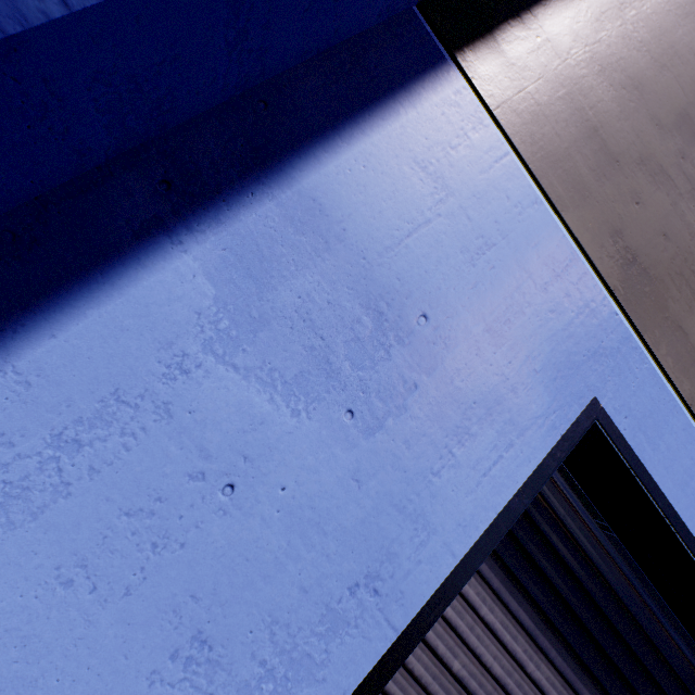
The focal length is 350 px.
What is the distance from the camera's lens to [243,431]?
3.92ft

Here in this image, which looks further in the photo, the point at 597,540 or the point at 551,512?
the point at 597,540

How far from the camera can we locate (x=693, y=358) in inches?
74.0

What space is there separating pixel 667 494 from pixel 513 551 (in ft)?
2.64

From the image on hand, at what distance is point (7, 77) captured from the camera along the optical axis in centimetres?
77

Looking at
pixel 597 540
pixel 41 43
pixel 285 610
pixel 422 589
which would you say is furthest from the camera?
pixel 597 540

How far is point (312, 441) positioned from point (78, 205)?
1.09 meters

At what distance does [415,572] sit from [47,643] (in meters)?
1.16

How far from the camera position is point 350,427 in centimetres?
130

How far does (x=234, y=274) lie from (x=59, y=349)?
575 mm

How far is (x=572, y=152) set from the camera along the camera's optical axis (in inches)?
69.4

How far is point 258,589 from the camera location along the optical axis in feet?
3.82

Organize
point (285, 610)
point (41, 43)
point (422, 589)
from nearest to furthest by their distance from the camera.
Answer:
point (41, 43)
point (285, 610)
point (422, 589)

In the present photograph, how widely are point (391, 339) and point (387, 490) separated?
0.58 meters

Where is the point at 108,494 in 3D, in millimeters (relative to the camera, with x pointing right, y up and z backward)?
(-735, -452, -1067)

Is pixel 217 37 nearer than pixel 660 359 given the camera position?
Yes

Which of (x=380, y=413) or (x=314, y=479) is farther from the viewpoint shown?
(x=380, y=413)

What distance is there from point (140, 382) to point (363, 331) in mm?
784

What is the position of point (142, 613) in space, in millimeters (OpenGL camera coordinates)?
(-627, -813, -1064)

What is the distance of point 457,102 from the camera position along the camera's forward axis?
158 centimetres

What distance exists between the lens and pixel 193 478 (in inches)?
44.8

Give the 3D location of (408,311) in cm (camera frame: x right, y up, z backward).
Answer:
(25, 15, -142)

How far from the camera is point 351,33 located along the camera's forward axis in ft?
4.72
